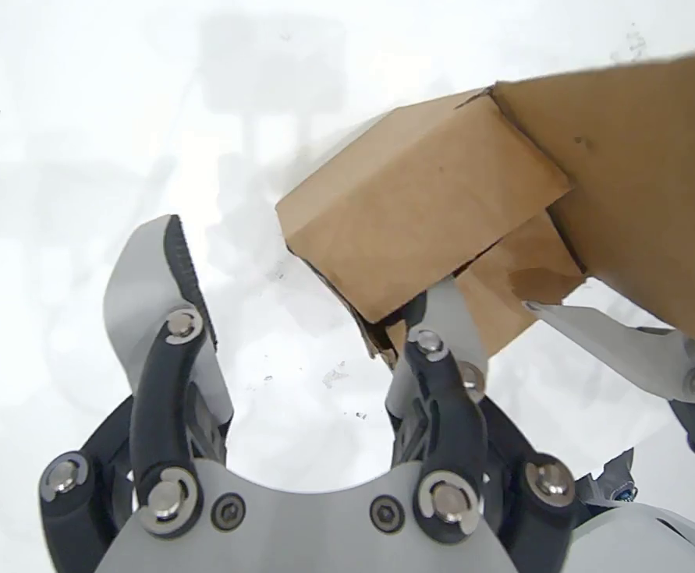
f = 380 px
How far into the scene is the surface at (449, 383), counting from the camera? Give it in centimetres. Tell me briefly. The surface at (449, 383) lies at roughly 8.5 cm from the camera.
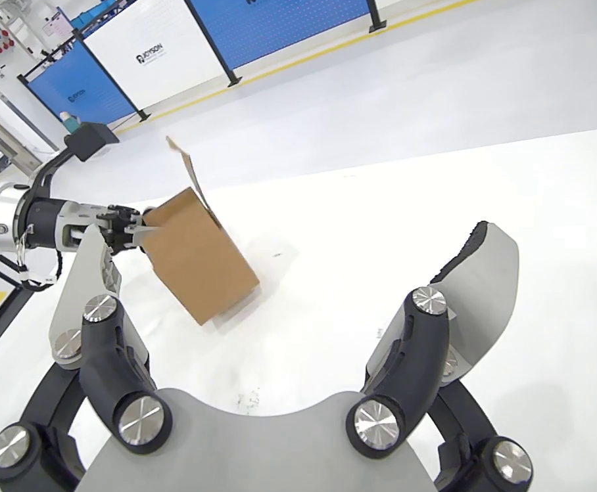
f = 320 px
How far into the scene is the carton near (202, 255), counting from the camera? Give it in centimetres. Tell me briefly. The carton near (202, 255) lies at roughly 32.1 cm from the camera.
